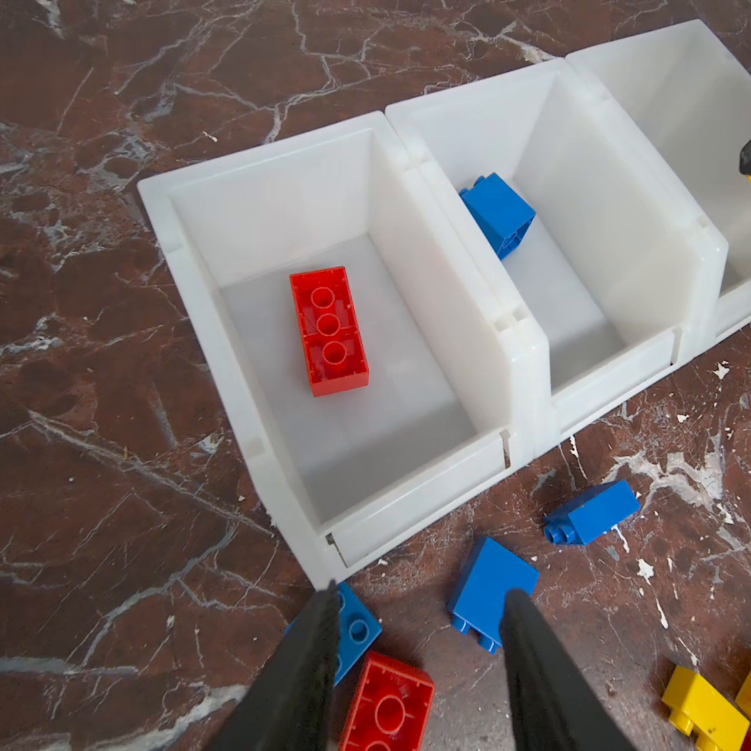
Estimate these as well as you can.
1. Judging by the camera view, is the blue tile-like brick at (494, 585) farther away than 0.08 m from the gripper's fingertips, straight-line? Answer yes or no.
Yes
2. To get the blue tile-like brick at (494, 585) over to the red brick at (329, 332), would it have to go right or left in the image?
left
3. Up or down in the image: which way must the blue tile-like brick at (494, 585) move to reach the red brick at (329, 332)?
up
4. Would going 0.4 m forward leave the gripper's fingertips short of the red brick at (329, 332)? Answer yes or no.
No
